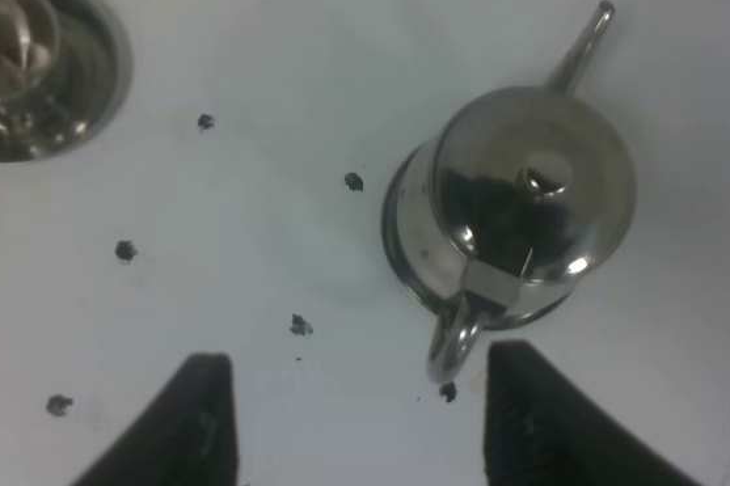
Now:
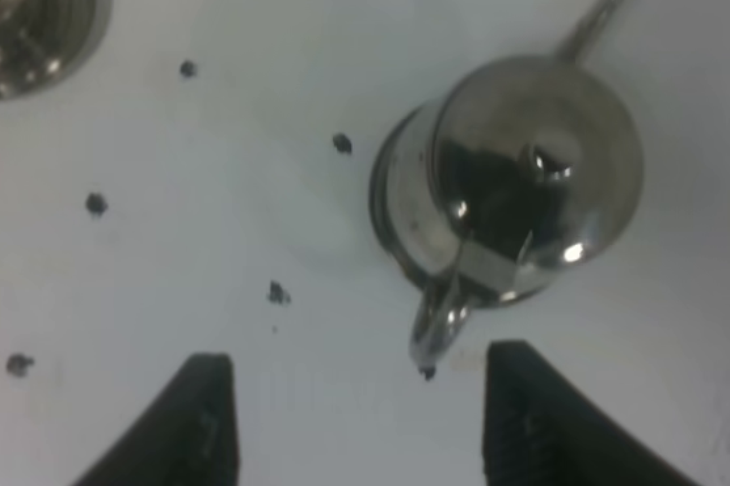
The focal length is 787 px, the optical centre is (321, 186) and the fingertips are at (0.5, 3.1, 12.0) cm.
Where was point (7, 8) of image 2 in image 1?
[35, 77]
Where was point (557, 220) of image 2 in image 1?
[559, 237]
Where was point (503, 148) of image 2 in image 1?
[500, 174]
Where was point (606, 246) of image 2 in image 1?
[606, 258]
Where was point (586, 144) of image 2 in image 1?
[577, 165]
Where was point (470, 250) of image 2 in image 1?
[475, 269]
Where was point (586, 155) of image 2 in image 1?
[578, 174]
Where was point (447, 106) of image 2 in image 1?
[444, 138]
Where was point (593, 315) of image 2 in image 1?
[606, 331]
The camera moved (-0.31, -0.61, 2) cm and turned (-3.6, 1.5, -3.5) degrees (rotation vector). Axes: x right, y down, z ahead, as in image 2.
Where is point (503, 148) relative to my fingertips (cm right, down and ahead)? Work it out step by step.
Match in image 1: (500, 174)
Lens distortion: small
Without the rotation = (500, 174) rotated by (3.6, -1.5, 3.5) degrees = (481, 135)
Shift in x = 481 - 503 = -22 px
Pixels from centre = 481 - 321 = 160 px
Depth = (focal length * move right - pixels from centre * move ahead) / shift = (787 * (-0.31) - 160 * 2) / (-22) = (-243.97 - 320) / (-22) = -563.97 / (-22) = 25.6 cm
Right of the camera = (x - centre x) * depth / focal length = (503 - 321) * 25.6 / 787 = 5.9 cm
Down from the camera = (y - centre y) * depth / focal length = (148 - 186) * 25.6 / 787 = -1.2 cm
Offset = (right, down, depth) - fingertips = (5.9, -1.2, 25.6) - (0.5, 3.1, 12.0) = (5.4, -4.3, 13.6) cm
If I closed now, would that point be between the fingertips? no
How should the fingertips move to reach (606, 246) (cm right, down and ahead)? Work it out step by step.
Match in image 1: (606, 258)
Lens distortion: small
Without the rotation = (606, 258) rotated by (3.6, -1.5, 3.5) degrees = (578, 224)
Shift in x = 578 - 606 = -28 px
Pixels from centre = 578 - 321 = 257 px
Depth = (focal length * move right - pixels from centre * move ahead) / shift = (787 * (-0.31) - 257 * 2) / (-28) = (-243.97 - 514) / (-28) = -757.97 / (-28) = 27.1 cm
Right of the camera = (x - centre x) * depth / focal length = (606 - 321) * 27.1 / 787 = 9.8 cm
Down from the camera = (y - centre y) * depth / focal length = (246 - 186) * 27.1 / 787 = 2.1 cm
Offset = (right, down, depth) - fingertips = (9.8, 2.1, 27.1) - (0.5, 3.1, 12.0) = (9.3, -1.0, 15.1) cm
If I closed now, would that point be between the fingertips? no
